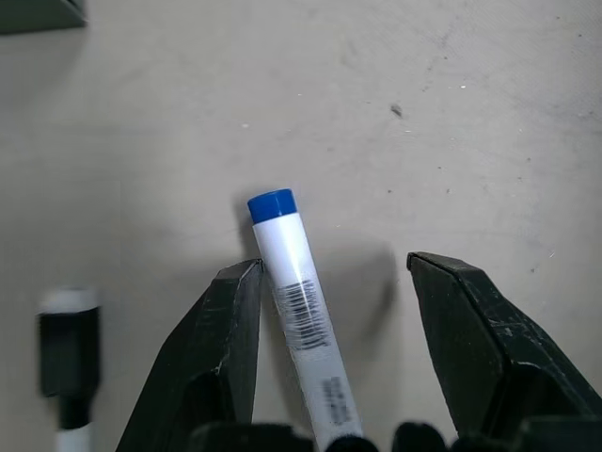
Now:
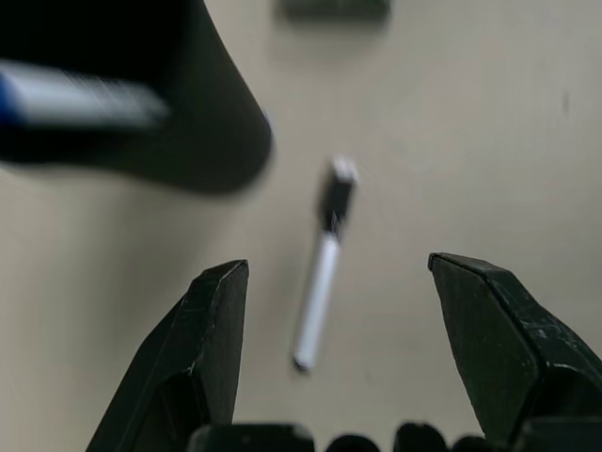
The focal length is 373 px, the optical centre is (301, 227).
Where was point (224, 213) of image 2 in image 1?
out of view
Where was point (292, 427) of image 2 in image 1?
on the gripper
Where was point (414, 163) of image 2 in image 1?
hidden
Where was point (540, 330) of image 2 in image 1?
on the gripper
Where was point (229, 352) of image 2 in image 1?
on the gripper
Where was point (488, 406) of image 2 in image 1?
on the gripper
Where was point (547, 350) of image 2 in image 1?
on the gripper
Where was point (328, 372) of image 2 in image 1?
out of view
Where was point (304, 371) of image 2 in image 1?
out of view
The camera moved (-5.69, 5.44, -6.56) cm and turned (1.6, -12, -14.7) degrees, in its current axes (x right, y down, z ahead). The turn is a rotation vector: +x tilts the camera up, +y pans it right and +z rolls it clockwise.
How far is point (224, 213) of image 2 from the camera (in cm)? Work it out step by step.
Match in image 1: out of view, so can't triangulate
Estimated depth ≈ 20.2 cm
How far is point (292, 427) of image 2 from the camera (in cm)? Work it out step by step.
Match in image 1: it moves with the camera, so can't triangulate
Estimated depth ≈ 5.1 cm
